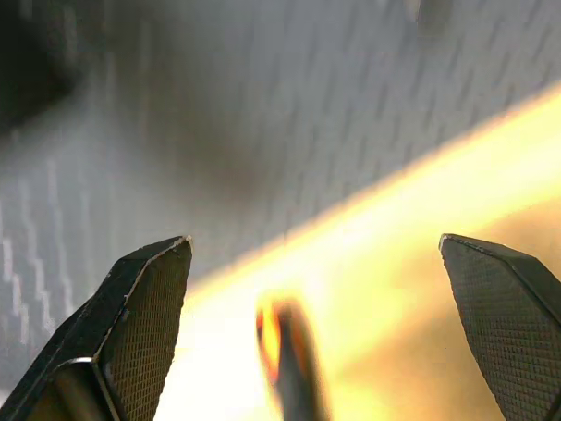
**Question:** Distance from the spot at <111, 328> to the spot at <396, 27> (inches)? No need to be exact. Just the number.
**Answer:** 9

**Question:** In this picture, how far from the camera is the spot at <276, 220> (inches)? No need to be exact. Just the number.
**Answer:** 12

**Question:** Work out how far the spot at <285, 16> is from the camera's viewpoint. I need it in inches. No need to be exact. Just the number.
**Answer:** 8

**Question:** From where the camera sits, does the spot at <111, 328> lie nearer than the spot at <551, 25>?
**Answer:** Yep.

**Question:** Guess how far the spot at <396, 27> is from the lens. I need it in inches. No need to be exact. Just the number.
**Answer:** 9

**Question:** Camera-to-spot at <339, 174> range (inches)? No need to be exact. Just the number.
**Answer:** 11

